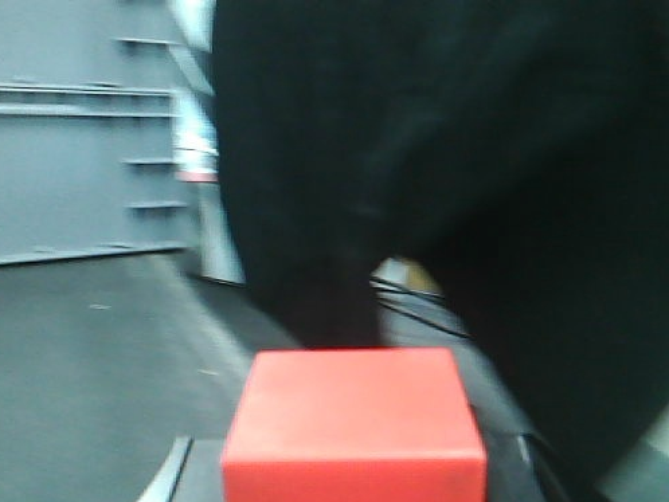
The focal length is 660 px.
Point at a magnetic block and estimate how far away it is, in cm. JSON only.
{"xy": [355, 490], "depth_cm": 8.1}
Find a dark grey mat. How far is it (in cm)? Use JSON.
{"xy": [39, 389], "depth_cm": 66.3}
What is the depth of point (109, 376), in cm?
70.5
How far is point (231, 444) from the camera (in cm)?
8.3
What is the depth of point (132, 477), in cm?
52.7
